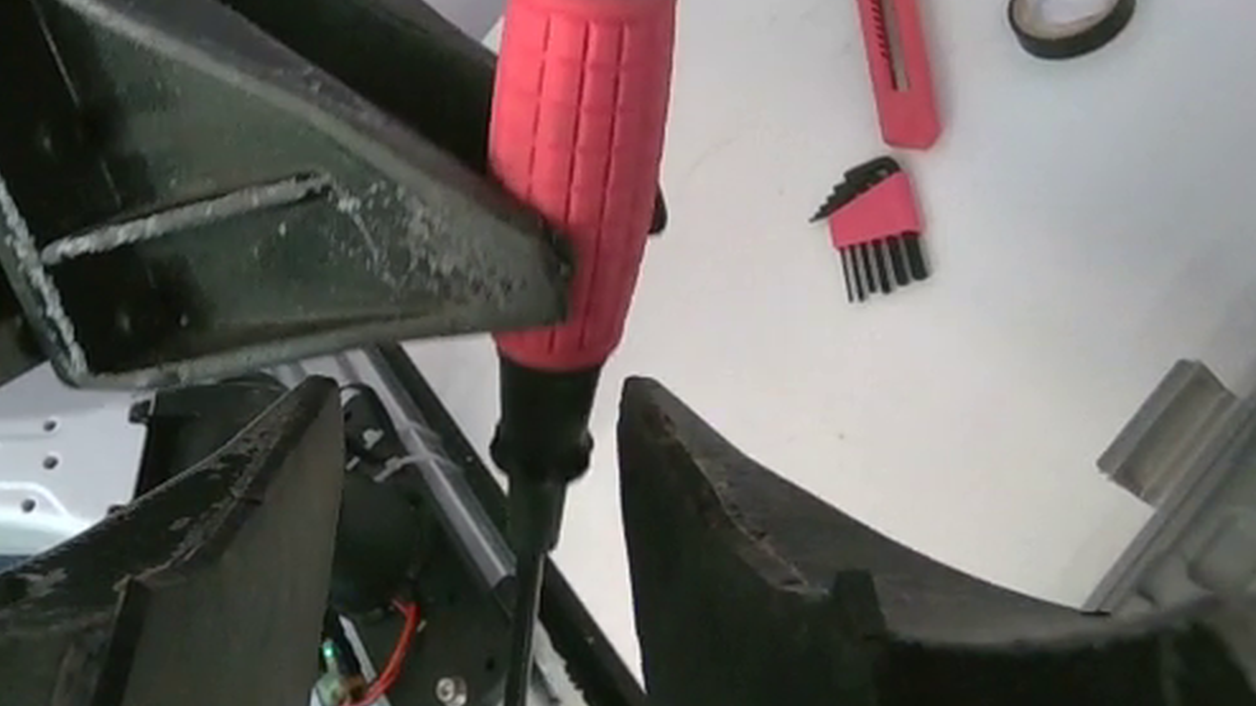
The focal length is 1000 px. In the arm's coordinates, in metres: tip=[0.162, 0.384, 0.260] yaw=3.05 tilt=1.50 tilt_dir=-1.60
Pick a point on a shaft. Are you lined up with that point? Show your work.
Shaft: at (533, 465)
Where the gripper would land if lowered straight down: (476, 397)
Offset right in the image ≈ 0.006 m
Offset up in the image ≈ -0.010 m
Image right, in the arm's axes = (cos(yaw), sin(yaw)) = (cos(3.05), sin(3.05)) = (-0.996, 0.091)
Image up, in the arm's axes = (-sin(yaw), cos(yaw)) = (-0.091, -0.996)
Move = offset right * image right + offset up * image up = 0.006 * (-0.996, 0.091) + (-0.010) * (-0.091, -0.996) = (-0.005, 0.011) m
Goal = tip + move = (0.162, 0.384) + (-0.005, 0.011) = (0.157, 0.395) m
Distance to move = sqrt((-0.005)^2 + 0.011^2) = 0.012 m
Lined up (within 0.02 m)? 0.012 < 0.02, so yes
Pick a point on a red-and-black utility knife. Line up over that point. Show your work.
Red-and-black utility knife: at (885, 6)
Where the gripper would land if lowered straight down: (476, 397)
Offset right in the image ≈ 0.033 m
Offset up in the image ≈ 0.280 m
Image right, in the arm's axes = (cos(yaw), sin(yaw)) = (cos(3.05), sin(3.05)) = (-0.996, 0.091)
Image up, in the arm's axes = (-sin(yaw), cos(yaw)) = (-0.091, -0.996)
Move = offset right * image right + offset up * image up = 0.033 * (-0.996, 0.091) + 0.280 * (-0.091, -0.996) = (-0.058, -0.276) m
Goal = tip + move = (0.162, 0.384) + (-0.058, -0.276) = (0.104, 0.108) m
Distance to move = sqrt((-0.058)^2 + (-0.276)^2) = 0.282 m
Already lined up (within 0.02 m)? 0.282 >= 0.02, so no
